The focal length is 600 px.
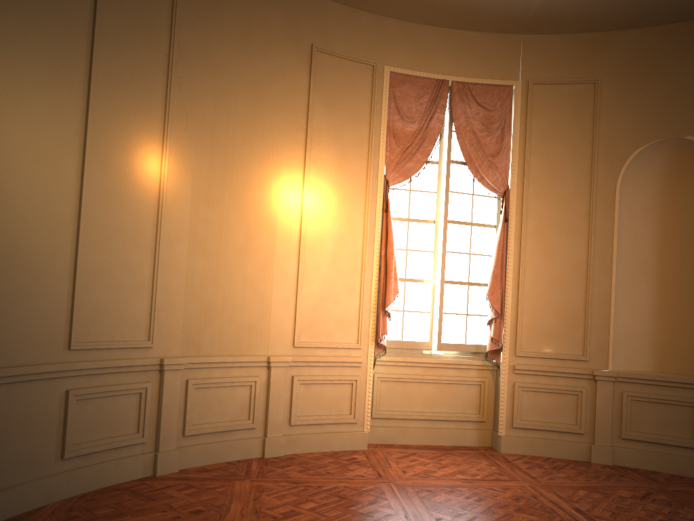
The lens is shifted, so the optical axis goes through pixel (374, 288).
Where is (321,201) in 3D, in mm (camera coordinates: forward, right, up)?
(5654, -500, 813)

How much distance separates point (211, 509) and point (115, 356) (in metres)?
1.29

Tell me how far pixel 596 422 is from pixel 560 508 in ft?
5.63

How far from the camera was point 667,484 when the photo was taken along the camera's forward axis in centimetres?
515

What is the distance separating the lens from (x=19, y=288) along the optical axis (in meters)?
3.56

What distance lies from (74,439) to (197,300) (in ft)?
4.51

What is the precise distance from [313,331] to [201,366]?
1.13m

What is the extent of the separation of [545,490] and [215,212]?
347cm

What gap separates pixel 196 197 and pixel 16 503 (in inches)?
97.6

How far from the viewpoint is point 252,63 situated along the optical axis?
5.23 metres

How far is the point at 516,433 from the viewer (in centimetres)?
600

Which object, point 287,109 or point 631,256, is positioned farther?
point 631,256

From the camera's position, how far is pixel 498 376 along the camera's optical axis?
6237 mm

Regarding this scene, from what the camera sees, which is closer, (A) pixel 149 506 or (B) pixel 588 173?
(A) pixel 149 506

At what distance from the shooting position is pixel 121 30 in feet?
13.9

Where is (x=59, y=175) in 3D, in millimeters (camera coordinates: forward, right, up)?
(3811, -2000, 715)

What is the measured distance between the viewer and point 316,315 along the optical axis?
221 inches

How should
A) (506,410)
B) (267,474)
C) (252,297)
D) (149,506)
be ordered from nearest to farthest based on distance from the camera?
(149,506)
(267,474)
(252,297)
(506,410)

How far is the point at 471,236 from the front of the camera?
6.25 meters

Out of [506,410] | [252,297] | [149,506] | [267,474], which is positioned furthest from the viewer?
[506,410]

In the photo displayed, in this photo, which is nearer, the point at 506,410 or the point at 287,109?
the point at 287,109

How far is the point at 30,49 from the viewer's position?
11.7ft

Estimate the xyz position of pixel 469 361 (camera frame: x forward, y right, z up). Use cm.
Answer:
(622, 98, -75)
